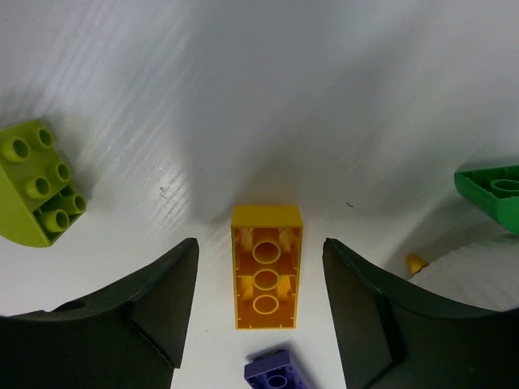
lateral correction for the small green brick near (40,203) (millimetres) ... left by 89
